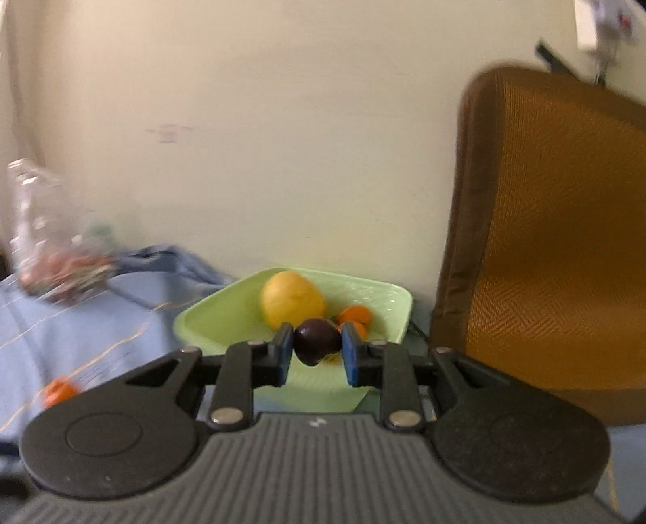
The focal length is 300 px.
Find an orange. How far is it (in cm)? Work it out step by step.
Location: (355, 313)
Opposite edges: (339, 313), (372, 316)
Apparent span = sqrt((372 - 339)^2 + (316 - 313)^2) = 33 px
Real span: about 3.1 cm
Depth = focal length * real span / apparent span = 300 * 3.1 / 33 = 28.2 cm
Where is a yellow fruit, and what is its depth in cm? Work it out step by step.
Location: (290, 299)
Opposite edges: (260, 308), (317, 289)
Apparent span = sqrt((317 - 260)^2 + (308 - 289)^2) = 60 px
Real span: about 5.8 cm
Depth = focal length * real span / apparent span = 300 * 5.8 / 60 = 29.0 cm
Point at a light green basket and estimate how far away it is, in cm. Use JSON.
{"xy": [227, 317], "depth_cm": 25.9}
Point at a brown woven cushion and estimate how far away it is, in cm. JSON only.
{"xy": [541, 293], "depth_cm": 23.9}
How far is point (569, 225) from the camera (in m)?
0.21
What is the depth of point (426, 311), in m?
0.30
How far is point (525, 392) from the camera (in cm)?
5.6
